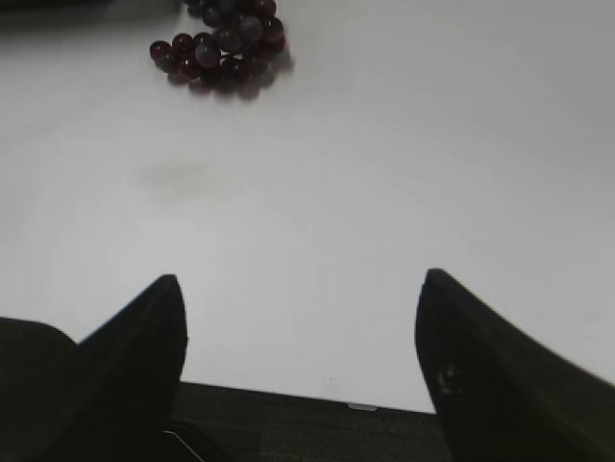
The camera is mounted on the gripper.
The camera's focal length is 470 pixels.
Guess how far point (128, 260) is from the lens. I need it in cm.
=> 31.9 centimeters
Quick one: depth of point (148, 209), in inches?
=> 13.1 inches
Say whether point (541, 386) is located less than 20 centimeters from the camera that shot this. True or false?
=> True
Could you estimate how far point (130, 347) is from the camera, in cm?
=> 8.6 centimeters
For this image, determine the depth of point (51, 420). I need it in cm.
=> 6.4 centimeters
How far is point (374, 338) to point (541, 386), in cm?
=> 24.1 centimeters
